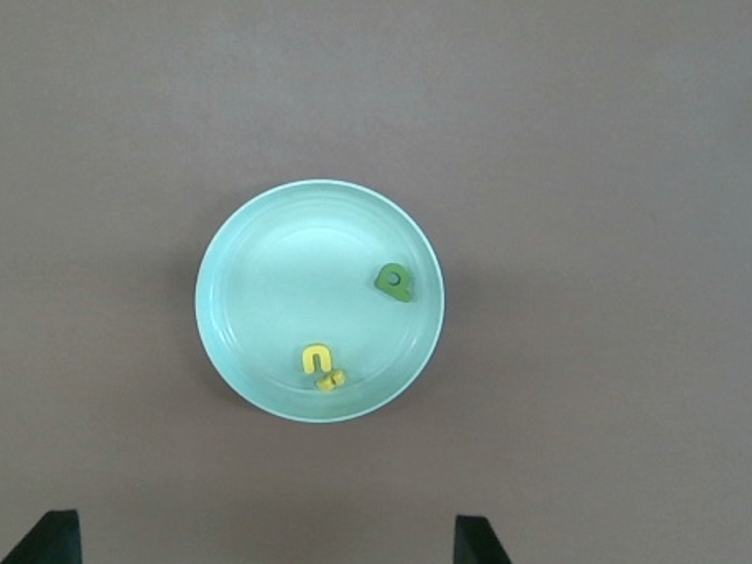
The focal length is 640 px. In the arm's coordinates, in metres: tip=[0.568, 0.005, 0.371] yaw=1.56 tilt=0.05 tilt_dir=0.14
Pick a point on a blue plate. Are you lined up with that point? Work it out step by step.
Blue plate: pixel (290, 268)
Spot straight below the gripper: (293, 297)
Offset right in the picture ≈ -0.002 m
Offset up in the picture ≈ 0.024 m
Picture right, in the arm's axes = (cos(yaw), sin(yaw)) = (cos(1.56), sin(1.56)) = (0.011, 1.000)
Picture up, in the arm's axes = (-sin(yaw), cos(yaw)) = (-1.000, 0.011)
Move = offset right · picture right + offset up · picture up = -0.002 · (0.011, 1.000) + 0.024 · (-1.000, 0.011) = (-0.024, -0.002) m
Target = tip + move = (0.568, 0.005) + (-0.024, -0.002) = (0.544, 0.003) m
Distance to move = √((-0.024)² + (-0.002)²) = 0.024 m
Lined up (within 0.02 m)? 0.024 ≥ 0.02, so no
